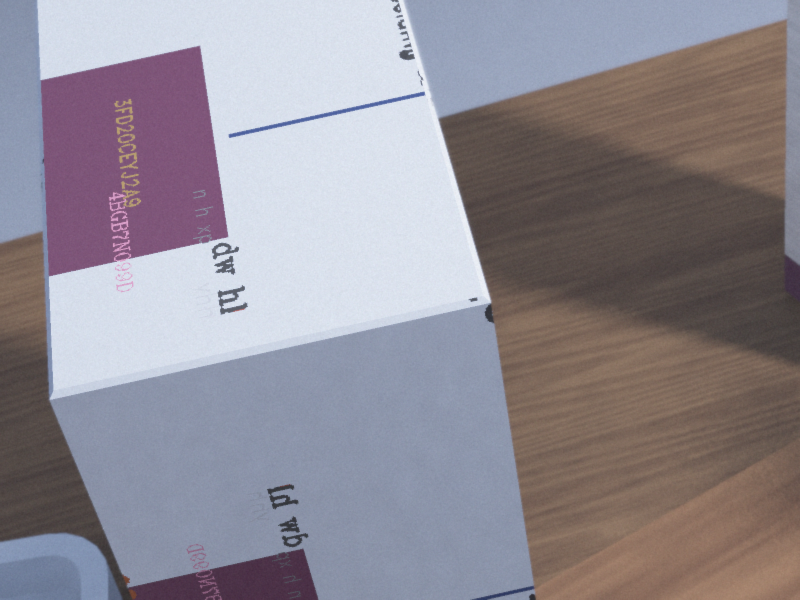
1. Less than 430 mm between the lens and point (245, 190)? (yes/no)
Yes
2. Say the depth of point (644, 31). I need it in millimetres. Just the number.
1643
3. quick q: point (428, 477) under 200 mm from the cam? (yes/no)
No
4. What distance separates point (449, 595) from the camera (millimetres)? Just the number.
289
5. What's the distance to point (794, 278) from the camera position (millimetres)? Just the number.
505
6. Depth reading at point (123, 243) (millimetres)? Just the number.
263
